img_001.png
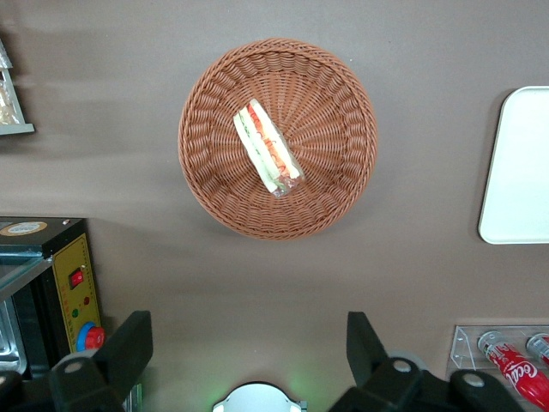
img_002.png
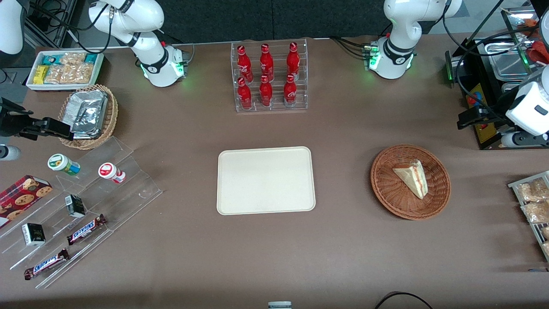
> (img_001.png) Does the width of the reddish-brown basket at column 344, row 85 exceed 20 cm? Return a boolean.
true
